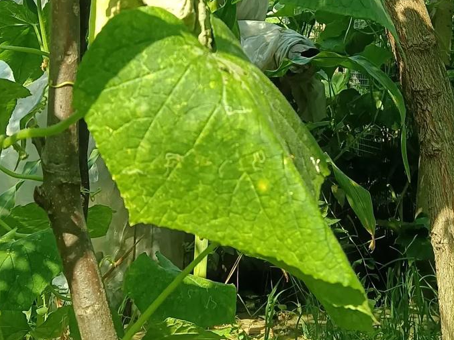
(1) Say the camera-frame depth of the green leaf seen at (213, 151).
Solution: 84.5 cm
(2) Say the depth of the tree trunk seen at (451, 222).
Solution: 283.1 cm
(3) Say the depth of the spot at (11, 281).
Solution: 173.8 cm
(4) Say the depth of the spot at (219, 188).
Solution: 83.2 cm
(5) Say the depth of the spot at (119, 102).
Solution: 85.1 cm
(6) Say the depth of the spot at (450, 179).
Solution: 286.1 cm
